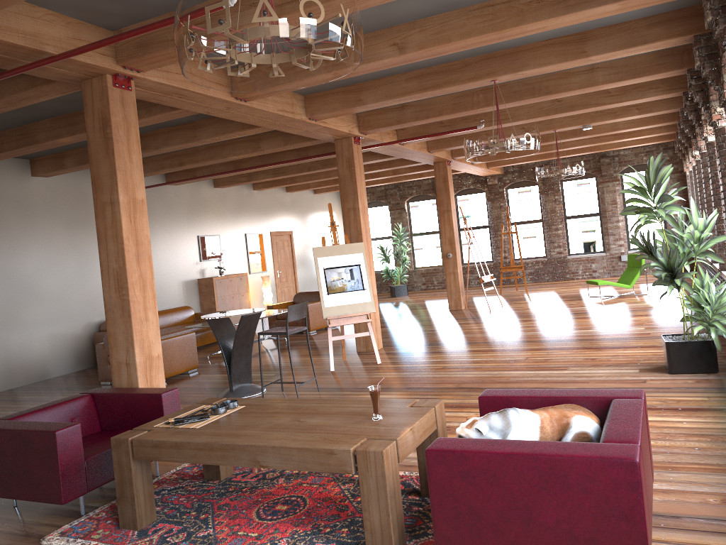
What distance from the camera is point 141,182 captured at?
520cm

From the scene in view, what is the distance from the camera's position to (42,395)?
8281mm

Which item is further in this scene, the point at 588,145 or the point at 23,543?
the point at 588,145

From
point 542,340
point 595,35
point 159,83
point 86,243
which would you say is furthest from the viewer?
point 86,243

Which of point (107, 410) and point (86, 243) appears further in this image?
point (86, 243)

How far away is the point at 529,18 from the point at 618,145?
10266 millimetres

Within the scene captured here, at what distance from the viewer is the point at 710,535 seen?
2915mm

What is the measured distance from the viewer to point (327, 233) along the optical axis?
18.2 meters

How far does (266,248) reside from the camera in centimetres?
1529

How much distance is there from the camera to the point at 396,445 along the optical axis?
10.1ft

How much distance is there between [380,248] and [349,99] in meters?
10.8

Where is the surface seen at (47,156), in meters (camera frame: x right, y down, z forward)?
(-4.78, -1.32, 9.52)

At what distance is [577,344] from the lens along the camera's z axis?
25.9ft

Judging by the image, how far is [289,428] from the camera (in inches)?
136

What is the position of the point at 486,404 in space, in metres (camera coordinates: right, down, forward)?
(0.69, 0.90, 3.51)

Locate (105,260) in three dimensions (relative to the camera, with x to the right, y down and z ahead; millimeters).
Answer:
(-2078, 140, 5065)

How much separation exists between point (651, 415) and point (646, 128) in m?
9.35

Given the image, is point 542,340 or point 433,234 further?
point 433,234

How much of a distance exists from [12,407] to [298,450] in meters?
6.14

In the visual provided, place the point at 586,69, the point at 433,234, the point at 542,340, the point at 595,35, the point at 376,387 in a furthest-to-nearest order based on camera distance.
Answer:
the point at 433,234 > the point at 542,340 > the point at 586,69 > the point at 595,35 > the point at 376,387

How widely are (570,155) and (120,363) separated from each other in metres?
12.2

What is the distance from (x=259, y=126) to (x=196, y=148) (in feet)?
8.76

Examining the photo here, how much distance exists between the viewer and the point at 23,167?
9592 millimetres
